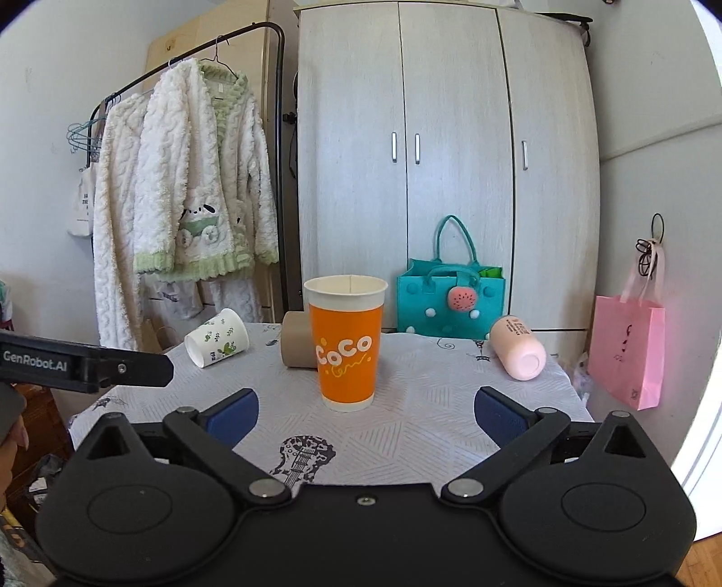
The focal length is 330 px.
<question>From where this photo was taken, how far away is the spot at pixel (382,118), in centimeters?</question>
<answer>approx. 92.4 cm</answer>
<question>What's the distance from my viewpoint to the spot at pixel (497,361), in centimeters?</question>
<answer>approx. 45.7 cm</answer>
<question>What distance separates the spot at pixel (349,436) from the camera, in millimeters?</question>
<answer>approx. 305 mm</answer>
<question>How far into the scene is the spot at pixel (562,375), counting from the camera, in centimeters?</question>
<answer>approx. 40.2 cm</answer>
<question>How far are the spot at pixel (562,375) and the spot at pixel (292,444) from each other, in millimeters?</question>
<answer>approx. 362 mm</answer>
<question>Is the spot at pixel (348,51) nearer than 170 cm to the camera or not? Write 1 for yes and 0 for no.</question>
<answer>1</answer>
